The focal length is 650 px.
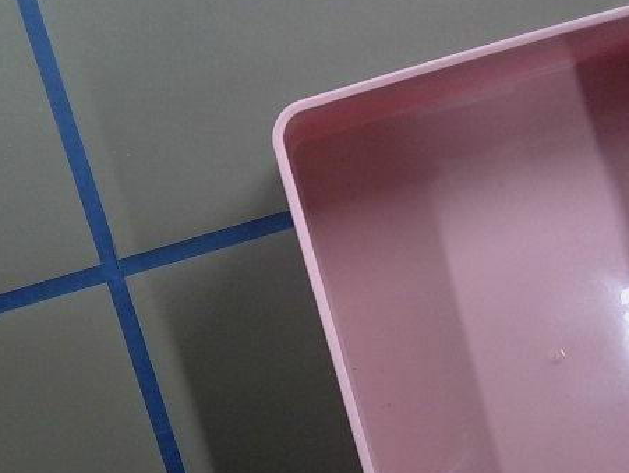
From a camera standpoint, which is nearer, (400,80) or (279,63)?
(400,80)

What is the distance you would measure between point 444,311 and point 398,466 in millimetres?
90

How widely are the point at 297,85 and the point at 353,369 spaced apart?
157 millimetres

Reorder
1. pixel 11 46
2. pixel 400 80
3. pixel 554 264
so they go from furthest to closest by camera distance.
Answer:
1. pixel 554 264
2. pixel 11 46
3. pixel 400 80

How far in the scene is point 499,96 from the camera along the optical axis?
352 mm

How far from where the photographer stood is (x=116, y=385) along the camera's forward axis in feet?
1.158

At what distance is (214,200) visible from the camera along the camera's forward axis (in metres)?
0.348

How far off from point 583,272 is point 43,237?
0.965 feet

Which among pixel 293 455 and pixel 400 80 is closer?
pixel 400 80

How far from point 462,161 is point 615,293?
4.45 inches

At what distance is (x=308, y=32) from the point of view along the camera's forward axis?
1.130 ft

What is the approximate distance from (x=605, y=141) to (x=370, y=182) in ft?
0.426

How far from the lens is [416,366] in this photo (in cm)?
36.1

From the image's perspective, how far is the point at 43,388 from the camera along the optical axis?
350 millimetres

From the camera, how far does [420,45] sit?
0.349m

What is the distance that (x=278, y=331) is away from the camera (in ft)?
1.174

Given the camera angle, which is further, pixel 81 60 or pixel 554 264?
pixel 554 264

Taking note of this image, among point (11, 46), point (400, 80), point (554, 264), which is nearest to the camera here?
point (400, 80)

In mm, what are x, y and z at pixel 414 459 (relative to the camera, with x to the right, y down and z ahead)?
(56, 124, 366)

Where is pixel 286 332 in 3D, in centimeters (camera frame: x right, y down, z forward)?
(-1.5, 5.3, 35.8)

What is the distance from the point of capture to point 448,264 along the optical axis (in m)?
0.358

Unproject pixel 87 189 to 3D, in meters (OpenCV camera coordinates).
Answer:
(-0.122, -0.025, 0.342)

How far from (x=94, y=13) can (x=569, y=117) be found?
260 mm
